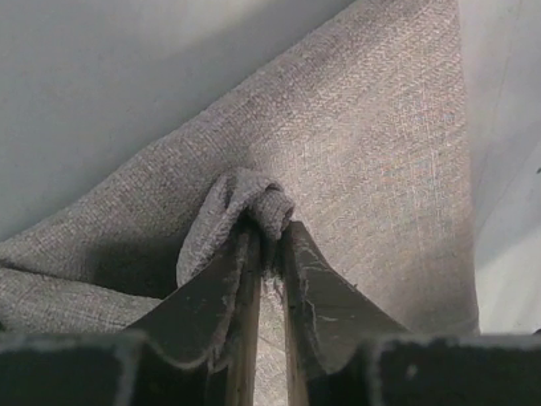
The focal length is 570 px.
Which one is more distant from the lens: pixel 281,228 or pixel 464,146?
Pixel 464,146.
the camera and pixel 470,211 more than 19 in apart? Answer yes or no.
No.
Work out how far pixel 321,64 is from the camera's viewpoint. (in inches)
5.7 in.
